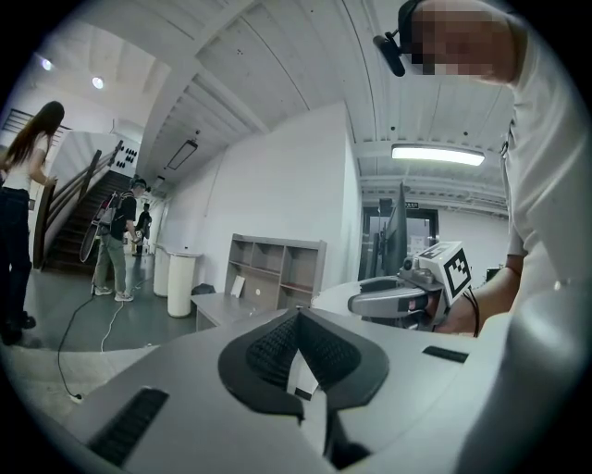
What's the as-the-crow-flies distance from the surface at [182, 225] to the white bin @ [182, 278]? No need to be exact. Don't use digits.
one hundred seventy-three centimetres
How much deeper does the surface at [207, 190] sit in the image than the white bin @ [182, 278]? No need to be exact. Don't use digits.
seventy-nine centimetres
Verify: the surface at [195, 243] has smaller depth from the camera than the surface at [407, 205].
yes
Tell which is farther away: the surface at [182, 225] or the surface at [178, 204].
the surface at [178, 204]
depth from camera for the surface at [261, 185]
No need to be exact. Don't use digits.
one hundred forty-two centimetres
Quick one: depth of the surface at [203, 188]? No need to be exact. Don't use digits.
two hundred eighteen centimetres
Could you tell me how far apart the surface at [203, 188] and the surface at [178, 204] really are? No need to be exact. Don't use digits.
one hundred forty-five centimetres
